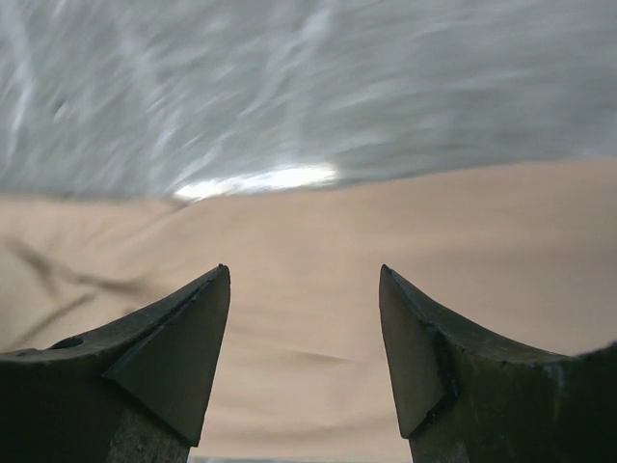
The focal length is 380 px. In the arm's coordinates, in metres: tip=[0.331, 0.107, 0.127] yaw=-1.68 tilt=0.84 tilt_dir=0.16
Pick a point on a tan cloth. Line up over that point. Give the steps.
Tan cloth: at (511, 245)
Going straight down, the gripper lands at: (360, 243)
Offset right in the image ~ 0.095 m
Offset up in the image ~ 0.001 m
Image right, in the arm's axes = (cos(yaw), sin(yaw)) = (cos(-1.68), sin(-1.68)) = (-0.109, -0.994)
Image up, in the arm's axes = (-sin(yaw), cos(yaw)) = (0.994, -0.109)
Move = offset right * image right + offset up * image up = 0.095 * (-0.109, -0.994) + 0.001 * (0.994, -0.109) = (-0.009, -0.095) m
Target = tip + move = (0.331, 0.107) + (-0.009, -0.095) = (0.322, 0.012) m
Distance to move = sqrt((-0.009)**2 + (-0.095)**2) = 0.095 m
Already lined up (within 0.02 m)? 0.095 >= 0.02, so no
